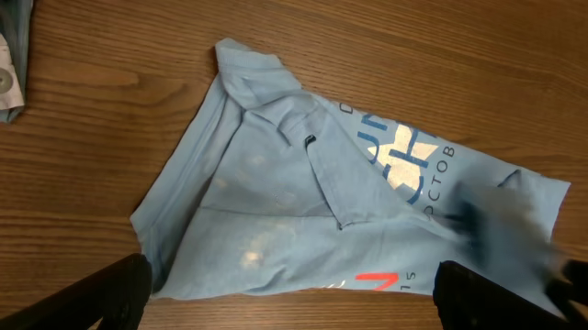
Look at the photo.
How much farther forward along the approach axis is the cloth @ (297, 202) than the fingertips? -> ~16.8 centimeters
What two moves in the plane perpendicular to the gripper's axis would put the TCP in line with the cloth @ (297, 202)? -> right by 0.2 centimeters, down by 8.4 centimeters
